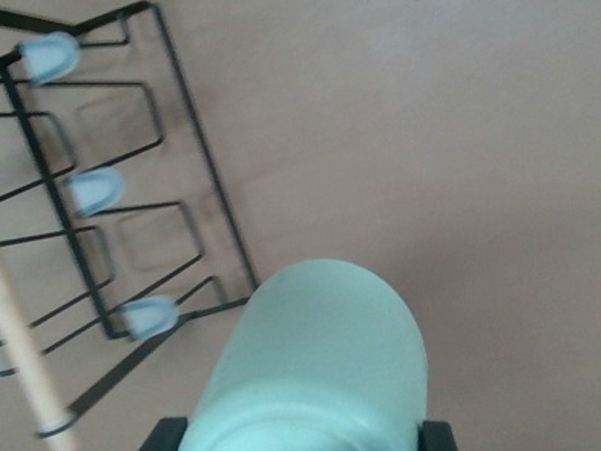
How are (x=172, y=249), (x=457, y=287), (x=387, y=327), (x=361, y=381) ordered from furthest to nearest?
1. (x=172, y=249)
2. (x=457, y=287)
3. (x=387, y=327)
4. (x=361, y=381)

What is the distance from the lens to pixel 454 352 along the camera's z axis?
438mm

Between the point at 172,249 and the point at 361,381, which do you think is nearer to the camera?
the point at 361,381

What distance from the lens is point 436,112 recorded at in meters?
0.405

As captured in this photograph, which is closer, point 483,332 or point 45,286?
point 483,332

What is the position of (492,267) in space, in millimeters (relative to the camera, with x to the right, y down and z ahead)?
(139, 31, 419)

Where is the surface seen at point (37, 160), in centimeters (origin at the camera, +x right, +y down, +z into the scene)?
(-20.0, -5.0, 46.9)

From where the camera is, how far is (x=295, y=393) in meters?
0.126

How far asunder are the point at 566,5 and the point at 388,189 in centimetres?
16.8

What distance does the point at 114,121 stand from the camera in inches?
17.89

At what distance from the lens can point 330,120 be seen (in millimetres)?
422

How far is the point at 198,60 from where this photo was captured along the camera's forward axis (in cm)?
43.2

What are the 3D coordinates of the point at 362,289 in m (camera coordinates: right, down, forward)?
(0.020, 0.021, 0.191)

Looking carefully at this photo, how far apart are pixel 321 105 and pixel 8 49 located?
239 millimetres

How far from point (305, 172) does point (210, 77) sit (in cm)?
9.6

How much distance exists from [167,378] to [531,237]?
0.306 meters

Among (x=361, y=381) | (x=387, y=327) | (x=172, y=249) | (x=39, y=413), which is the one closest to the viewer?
(x=361, y=381)

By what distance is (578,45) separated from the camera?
0.377 meters

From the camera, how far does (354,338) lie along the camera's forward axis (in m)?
0.154

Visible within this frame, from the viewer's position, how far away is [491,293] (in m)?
0.423

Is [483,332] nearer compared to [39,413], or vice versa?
[39,413]

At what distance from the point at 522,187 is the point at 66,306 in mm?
364
